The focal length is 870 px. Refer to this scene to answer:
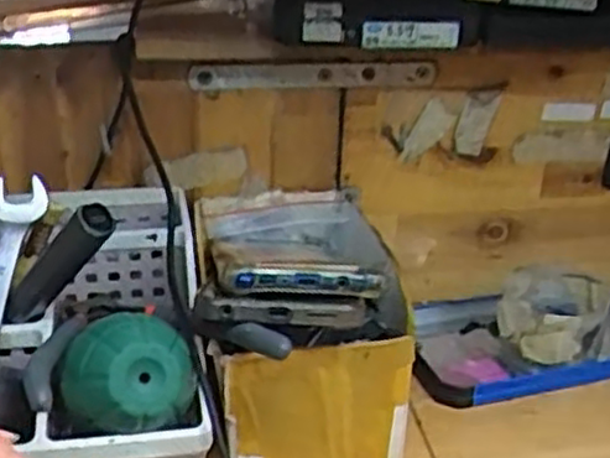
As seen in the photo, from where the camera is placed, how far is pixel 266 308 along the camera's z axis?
0.39 m

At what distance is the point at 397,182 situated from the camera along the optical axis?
1.862 feet

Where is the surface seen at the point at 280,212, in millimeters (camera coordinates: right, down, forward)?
(-16, -11, 555)

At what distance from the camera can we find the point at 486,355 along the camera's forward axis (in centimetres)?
56.0

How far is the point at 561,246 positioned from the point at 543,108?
111mm

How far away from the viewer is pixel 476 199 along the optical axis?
22.46 inches

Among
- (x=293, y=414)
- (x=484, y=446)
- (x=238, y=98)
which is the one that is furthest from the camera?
(x=238, y=98)

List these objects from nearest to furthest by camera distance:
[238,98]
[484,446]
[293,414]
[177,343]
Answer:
[177,343] → [293,414] → [484,446] → [238,98]

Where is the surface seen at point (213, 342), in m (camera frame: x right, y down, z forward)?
(-0.044, 0.054, 0.416)

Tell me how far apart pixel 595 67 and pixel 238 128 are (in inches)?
8.58

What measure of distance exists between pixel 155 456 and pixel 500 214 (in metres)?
0.30

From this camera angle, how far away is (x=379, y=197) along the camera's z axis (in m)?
0.57

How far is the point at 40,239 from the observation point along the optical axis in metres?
0.46

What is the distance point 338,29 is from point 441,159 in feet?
0.45

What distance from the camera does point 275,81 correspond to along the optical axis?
0.53 meters

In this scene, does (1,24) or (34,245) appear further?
(1,24)

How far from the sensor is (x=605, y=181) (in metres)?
0.56

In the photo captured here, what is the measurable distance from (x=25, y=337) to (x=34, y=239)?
2.40 inches

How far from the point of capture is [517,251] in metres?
0.59

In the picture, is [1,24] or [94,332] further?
[1,24]

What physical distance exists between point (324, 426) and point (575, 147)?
24.8 centimetres

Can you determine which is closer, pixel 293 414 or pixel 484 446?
pixel 293 414

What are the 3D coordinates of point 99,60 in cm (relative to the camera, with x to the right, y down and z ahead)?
(-11.8, -9.7, 50.0)
